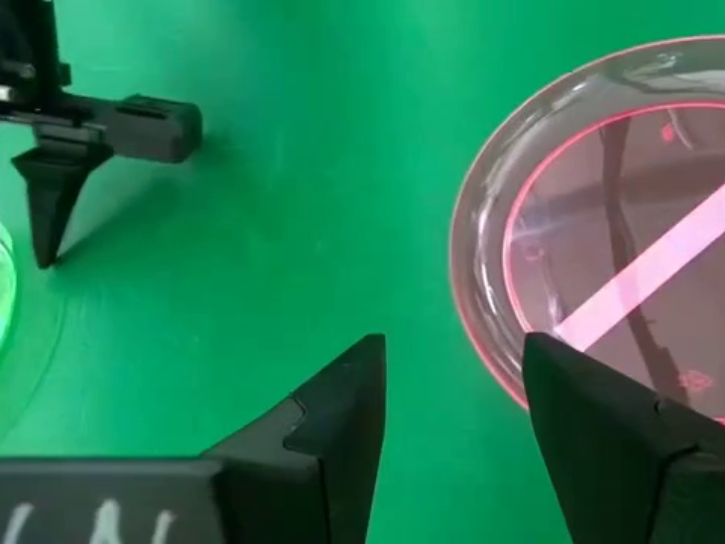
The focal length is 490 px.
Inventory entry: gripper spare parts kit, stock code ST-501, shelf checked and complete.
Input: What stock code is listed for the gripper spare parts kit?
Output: ST-501
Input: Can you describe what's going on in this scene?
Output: A black gripper's two fingers reach in from the bottom over a bright green surface. A clear, pinkish round dish with a pink strip across it sits on the right, partly out of frame. Another black gripper-like mechanism is at the upper left, near the edge of a bright green, rounded object.
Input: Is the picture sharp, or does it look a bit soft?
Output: It looks a little soft, without much fine detail.
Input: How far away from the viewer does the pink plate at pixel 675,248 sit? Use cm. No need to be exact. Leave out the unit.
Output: 15
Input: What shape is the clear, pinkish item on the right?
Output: It is round, with a wide rim.
